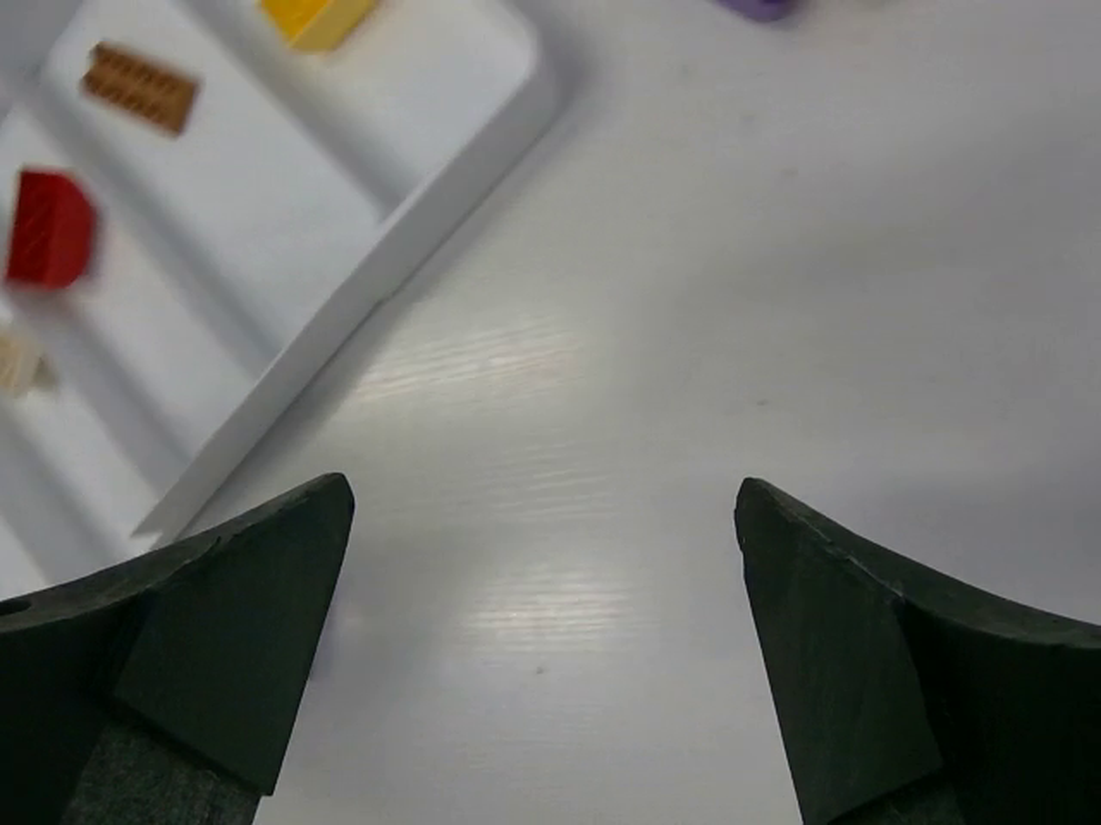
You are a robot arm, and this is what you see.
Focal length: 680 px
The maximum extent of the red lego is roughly 6.3 cm.
